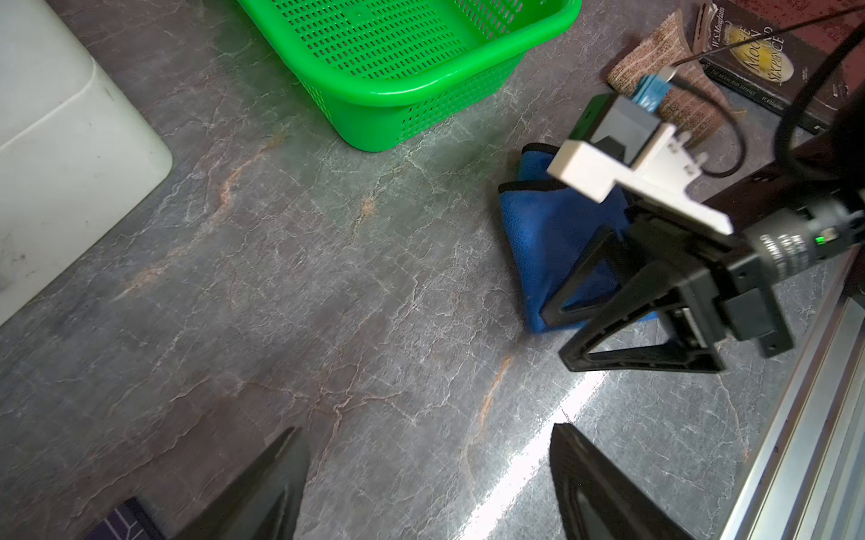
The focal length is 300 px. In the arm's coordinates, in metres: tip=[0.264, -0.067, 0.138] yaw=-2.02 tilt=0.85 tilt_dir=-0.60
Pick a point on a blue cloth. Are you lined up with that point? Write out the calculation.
Blue cloth: pixel (537, 233)
Where the gripper would land, going straight down: (399, 413)
Error right in the image ≈ 0.108 m
Error up in the image ≈ 0.128 m
Image right, in the arm's axes = (cos(yaw), sin(yaw)) = (cos(-2.02), sin(-2.02)) = (-0.434, -0.901)
Image up, in the arm's axes = (-sin(yaw), cos(yaw)) = (0.901, -0.434)
Move = error right × image right + error up × image up = 0.108 × (-0.434, -0.901) + 0.128 × (0.901, -0.434) = (0.068, -0.153) m
Target = tip + move = (0.264, -0.067) + (0.068, -0.153) = (0.332, -0.220) m
Length of the move = √(0.068² + (-0.153)²) = 0.167 m
Lined up (within 0.02 m)? 0.167 ≥ 0.02, so no
